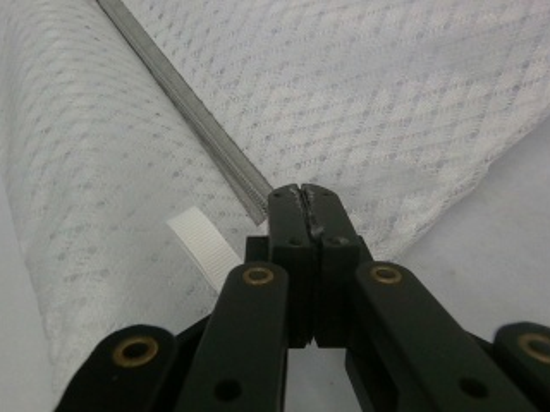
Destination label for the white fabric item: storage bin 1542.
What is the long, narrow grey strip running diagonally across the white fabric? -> It is a zipper.
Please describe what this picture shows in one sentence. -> The picture shows a black gripper positioned over a white mesh fabric item, which has a grey zipper and a small white ribbon tab, lying on a pale surface.
From where this photo was taken, how far away is pixel (518, 122)? Measure in millimetres. -> 96
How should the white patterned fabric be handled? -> It should be grasped gently and lifted without sharp pulling, so that the fabric does not snag or tear.
Depth estimate for the zipper located at (179, 98), please. Measure in millimetres. -> 136
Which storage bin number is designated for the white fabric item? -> The designated storage bin is number 1542.
In three-dimensional space, how far apart are the zipper located at (179, 98) and pixel (518, 122)? Measure in millimetres. -> 107
